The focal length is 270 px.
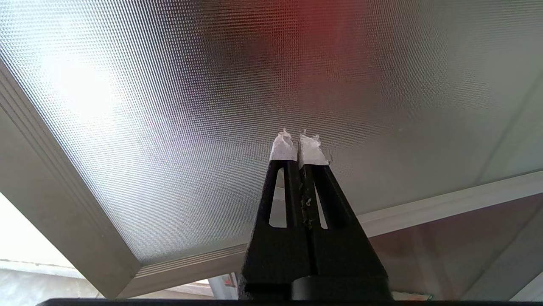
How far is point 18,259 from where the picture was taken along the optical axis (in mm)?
1233

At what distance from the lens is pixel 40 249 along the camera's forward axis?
3.746 ft

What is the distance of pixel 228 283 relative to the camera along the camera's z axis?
2.101 ft
